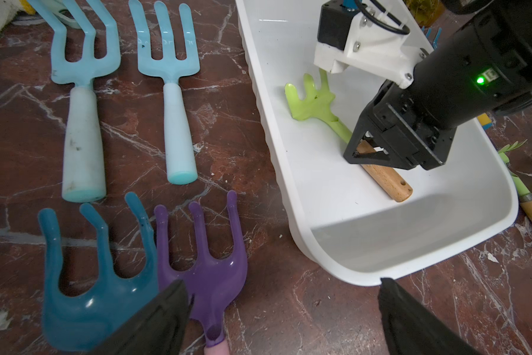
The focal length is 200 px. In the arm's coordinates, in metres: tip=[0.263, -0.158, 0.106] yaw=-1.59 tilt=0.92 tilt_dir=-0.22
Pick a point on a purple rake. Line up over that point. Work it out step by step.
Purple rake: pixel (209, 261)
Going straight down, the gripper lands at: (255, 280)
Offset right in the image ≈ -0.042 m
Offset up in the image ≈ 0.015 m
Image right, in the arm's axes = (cos(yaw), sin(yaw)) = (cos(-1.59), sin(-1.59)) = (-0.019, -1.000)
Image up, in the arm's axes = (-sin(yaw), cos(yaw)) = (1.000, -0.019)
Move = offset right · image right + offset up · image up = -0.042 · (-0.019, -1.000) + 0.015 · (1.000, -0.019) = (0.016, 0.042) m
Target = tip + move = (0.263, -0.158) + (0.016, 0.042) = (0.279, -0.116) m
Length of the move = √(0.016² + 0.042²) = 0.045 m
Already lined up (within 0.02 m)? 0.045 ≥ 0.02, so no
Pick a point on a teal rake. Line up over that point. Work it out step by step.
Teal rake: pixel (89, 316)
Going straight down, the gripper lands at: (255, 280)
Offset right in the image ≈ -0.119 m
Offset up in the image ≈ -0.020 m
Image right, in the arm's axes = (cos(yaw), sin(yaw)) = (cos(-1.59), sin(-1.59)) = (-0.019, -1.000)
Image up, in the arm's axes = (-sin(yaw), cos(yaw)) = (1.000, -0.019)
Move = offset right · image right + offset up · image up = -0.119 · (-0.019, -1.000) + (-0.020) · (1.000, -0.019) = (-0.018, 0.119) m
Target = tip + move = (0.263, -0.158) + (-0.018, 0.119) = (0.245, -0.039) m
Length of the move = √((-0.018)² + 0.119²) = 0.120 m
Already lined up (within 0.02 m)? 0.120 ≥ 0.02, so no
